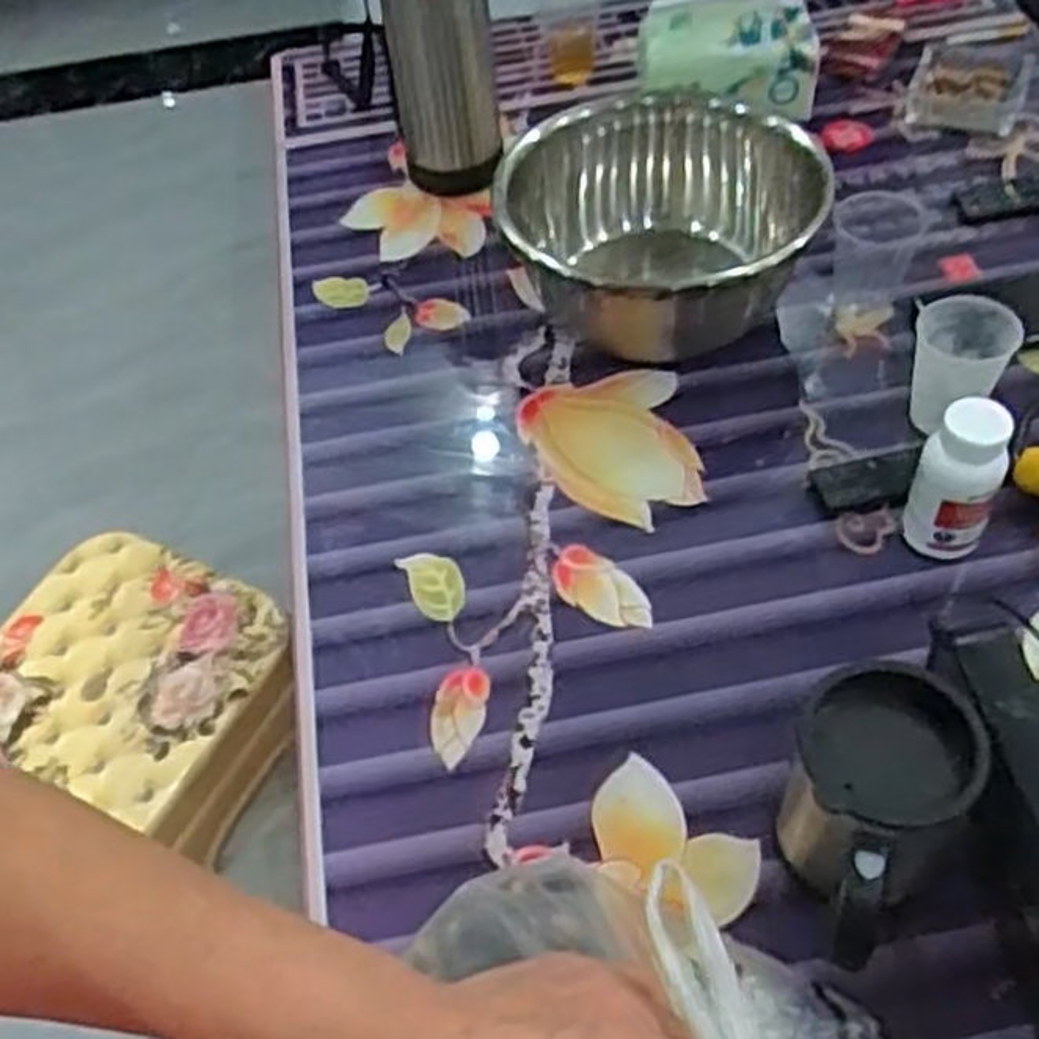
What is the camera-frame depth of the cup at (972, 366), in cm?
75.8
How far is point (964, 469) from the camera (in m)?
0.653
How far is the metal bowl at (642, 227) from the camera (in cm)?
85.4
